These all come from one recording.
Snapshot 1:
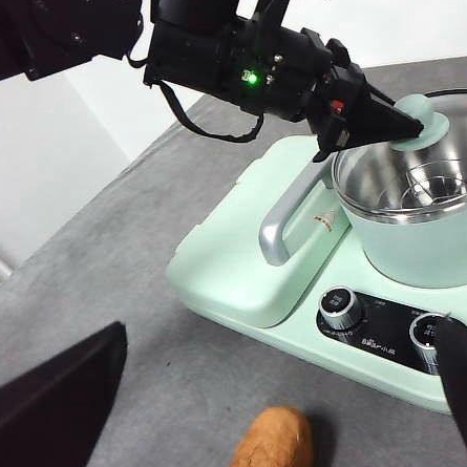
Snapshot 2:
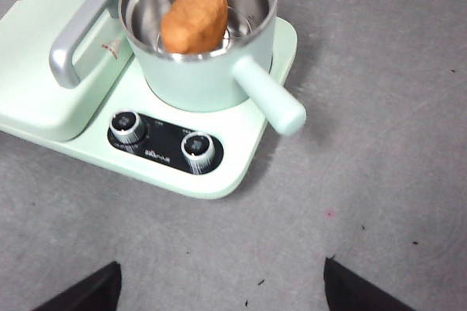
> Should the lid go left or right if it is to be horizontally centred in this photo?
right
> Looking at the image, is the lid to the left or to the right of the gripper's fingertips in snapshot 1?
right
